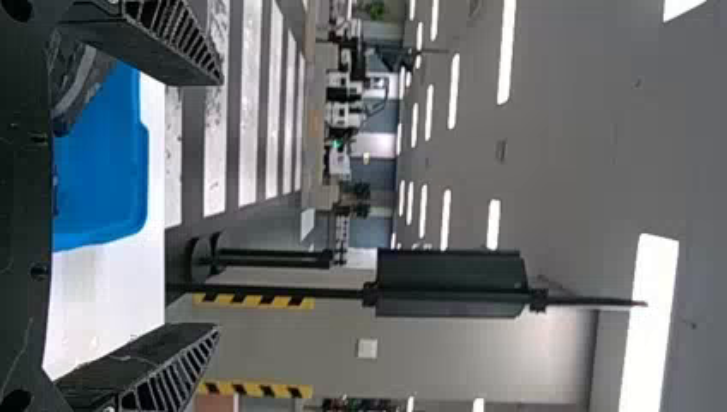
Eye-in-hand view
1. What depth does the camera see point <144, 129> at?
Relative to the camera, point <144, 129> sits at a depth of 411 millimeters.
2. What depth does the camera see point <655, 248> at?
Relative to the camera, point <655, 248> sits at a depth of 2016 millimeters.
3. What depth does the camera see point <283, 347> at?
Relative to the camera, point <283, 347> sits at a depth of 2412 millimeters.
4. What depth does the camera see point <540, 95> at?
Relative to the camera, point <540, 95> sits at a depth of 3414 millimeters.
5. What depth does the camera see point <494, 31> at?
Relative to the camera, point <494, 31> sits at a depth of 4656 millimeters.
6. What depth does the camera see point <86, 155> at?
Relative to the camera, point <86, 155> sits at a depth of 391 millimeters.
